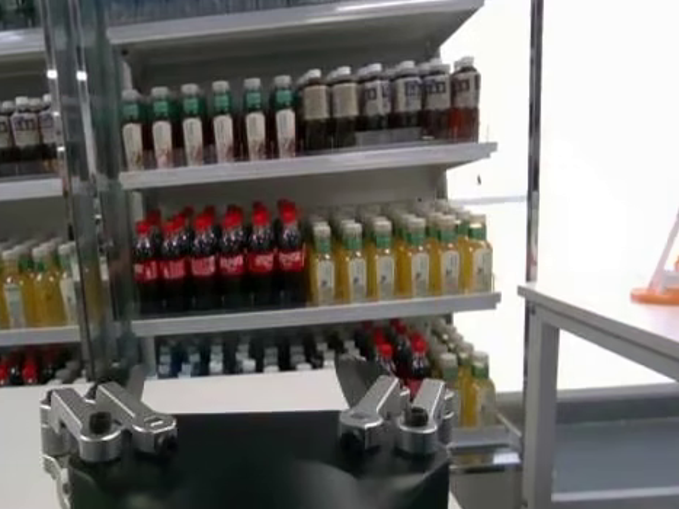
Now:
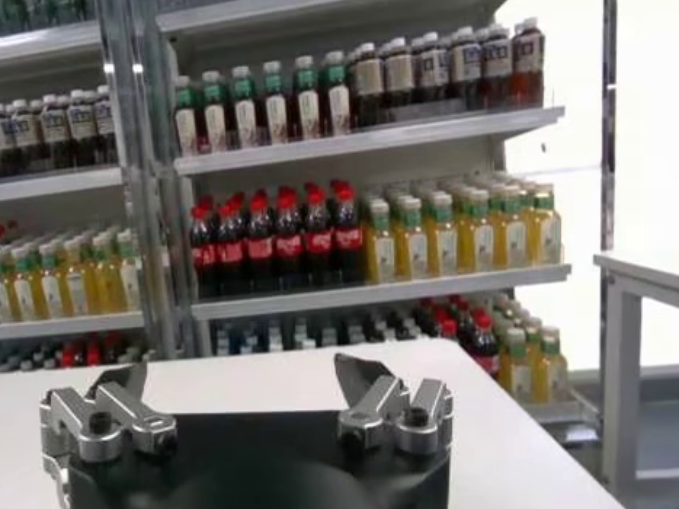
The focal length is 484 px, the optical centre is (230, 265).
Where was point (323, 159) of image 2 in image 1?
[268, 180]
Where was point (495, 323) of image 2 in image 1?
[430, 347]
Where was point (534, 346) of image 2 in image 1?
[465, 371]
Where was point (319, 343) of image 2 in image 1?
[259, 363]
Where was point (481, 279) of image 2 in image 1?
[417, 305]
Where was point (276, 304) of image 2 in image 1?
[220, 323]
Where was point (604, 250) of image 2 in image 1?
[528, 282]
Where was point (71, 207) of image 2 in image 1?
[16, 214]
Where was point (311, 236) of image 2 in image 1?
[254, 256]
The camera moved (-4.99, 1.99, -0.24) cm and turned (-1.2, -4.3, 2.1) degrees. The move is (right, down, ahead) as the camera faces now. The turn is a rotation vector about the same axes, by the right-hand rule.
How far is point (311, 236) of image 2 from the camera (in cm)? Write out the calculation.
In image 1: (254, 256)
Lens distortion: small
Without the rotation = (254, 256) rotated by (1.2, 4.3, -2.1) degrees = (290, 244)
Parallax in x = 290 − 311 = -21 px
Pixels from centre = 290 − 230 = 60 px
Depth = (focal length × move right − pixels from centre × move ahead) ÷ parallax = (484 × (-4.99) − 60 × (-0.24)) ÷ (-21) = (-2415.16 − (-14.4)) ÷ (-21) = -2400.76 ÷ (-21) = 114.3 cm
